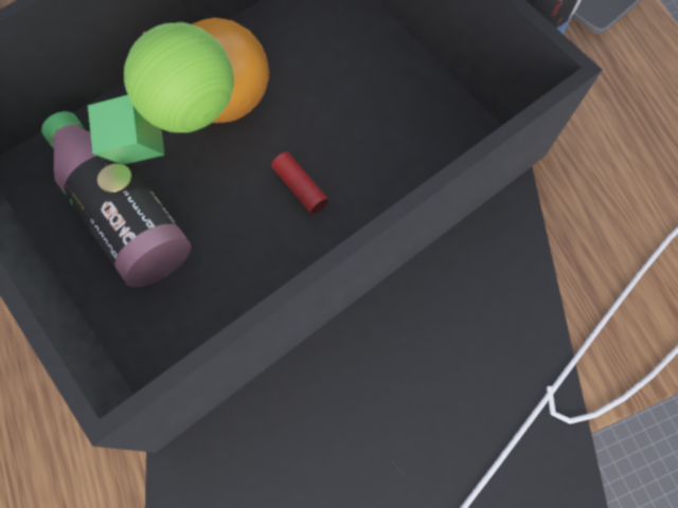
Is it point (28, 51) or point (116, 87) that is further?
point (116, 87)

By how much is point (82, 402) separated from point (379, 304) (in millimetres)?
231

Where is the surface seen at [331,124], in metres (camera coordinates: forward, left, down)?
(0.529, 0.007, -0.115)

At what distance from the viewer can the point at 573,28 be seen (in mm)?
573

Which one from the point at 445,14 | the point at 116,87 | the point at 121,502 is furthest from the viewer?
the point at 116,87

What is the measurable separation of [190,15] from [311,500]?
0.42 m

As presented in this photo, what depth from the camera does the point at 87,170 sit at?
0.45 meters

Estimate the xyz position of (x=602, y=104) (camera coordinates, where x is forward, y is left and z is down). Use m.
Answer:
(0.544, -0.240, -0.137)

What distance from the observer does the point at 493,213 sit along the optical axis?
0.50 metres

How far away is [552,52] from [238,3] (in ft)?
0.97

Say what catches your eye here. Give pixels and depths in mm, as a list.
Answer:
- cylinder [300, 183]: 489 mm
- cube [123, 132]: 424 mm
- coin [114, 178]: 445 mm
- bottle [117, 214]: 438 mm

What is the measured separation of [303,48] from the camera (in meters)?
0.56

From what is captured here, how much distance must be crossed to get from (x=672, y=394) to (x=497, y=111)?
0.879 feet

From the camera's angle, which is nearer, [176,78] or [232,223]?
[176,78]

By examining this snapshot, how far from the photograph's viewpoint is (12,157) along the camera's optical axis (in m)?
0.52

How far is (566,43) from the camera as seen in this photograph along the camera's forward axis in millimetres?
417

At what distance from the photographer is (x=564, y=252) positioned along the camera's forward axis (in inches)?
19.47

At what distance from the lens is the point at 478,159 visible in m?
0.39
